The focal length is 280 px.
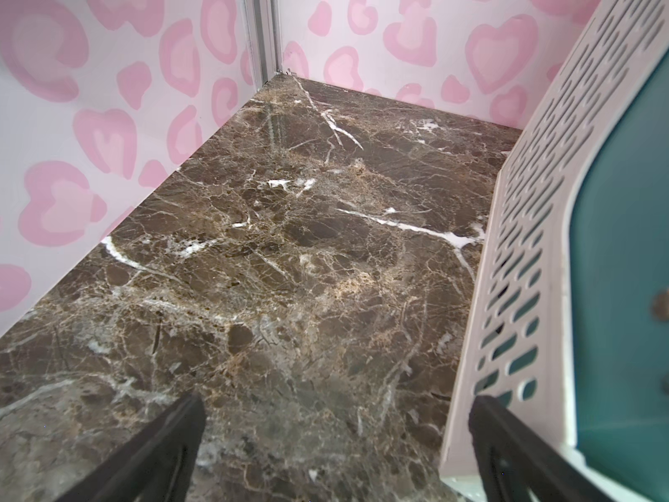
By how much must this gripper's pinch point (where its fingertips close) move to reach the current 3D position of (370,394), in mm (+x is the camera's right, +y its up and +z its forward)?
(19, -27, 66)

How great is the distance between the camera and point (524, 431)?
0.077 metres

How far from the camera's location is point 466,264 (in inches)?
8.57

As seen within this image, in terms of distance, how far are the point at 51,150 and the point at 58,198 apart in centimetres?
3.5

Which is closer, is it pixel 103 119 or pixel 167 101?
pixel 103 119

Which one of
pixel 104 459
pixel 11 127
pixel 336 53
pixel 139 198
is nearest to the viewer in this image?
pixel 104 459

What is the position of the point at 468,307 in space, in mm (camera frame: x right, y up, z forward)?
(94, -37, 196)

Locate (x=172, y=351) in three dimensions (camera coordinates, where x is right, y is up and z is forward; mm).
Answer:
(-98, -56, 171)

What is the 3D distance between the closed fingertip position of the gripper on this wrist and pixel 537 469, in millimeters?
56

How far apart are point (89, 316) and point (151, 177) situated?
0.553 ft

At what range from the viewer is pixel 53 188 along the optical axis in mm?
222

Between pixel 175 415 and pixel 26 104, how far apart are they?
245 mm

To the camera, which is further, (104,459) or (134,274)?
(134,274)

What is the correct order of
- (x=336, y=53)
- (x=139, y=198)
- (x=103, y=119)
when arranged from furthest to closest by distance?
(x=336, y=53) > (x=139, y=198) > (x=103, y=119)

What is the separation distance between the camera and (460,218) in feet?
0.808

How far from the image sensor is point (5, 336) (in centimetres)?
17.2

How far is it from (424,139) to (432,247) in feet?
0.488

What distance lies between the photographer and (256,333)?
179 mm

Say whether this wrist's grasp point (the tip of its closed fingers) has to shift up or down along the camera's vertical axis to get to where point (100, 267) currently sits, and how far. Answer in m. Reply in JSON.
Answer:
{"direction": "up", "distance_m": 0.039}

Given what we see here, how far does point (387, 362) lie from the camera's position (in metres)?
0.172

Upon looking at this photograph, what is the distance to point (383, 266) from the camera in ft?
0.699

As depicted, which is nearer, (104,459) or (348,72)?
(104,459)

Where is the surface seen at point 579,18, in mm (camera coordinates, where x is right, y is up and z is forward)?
(255, 227, 288)

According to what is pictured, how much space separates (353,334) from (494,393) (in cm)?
8.4

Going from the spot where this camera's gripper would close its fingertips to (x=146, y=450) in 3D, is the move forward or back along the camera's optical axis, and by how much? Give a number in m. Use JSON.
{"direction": "back", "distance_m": 0.027}

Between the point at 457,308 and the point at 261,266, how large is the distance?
5.63 inches

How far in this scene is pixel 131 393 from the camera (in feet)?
0.513
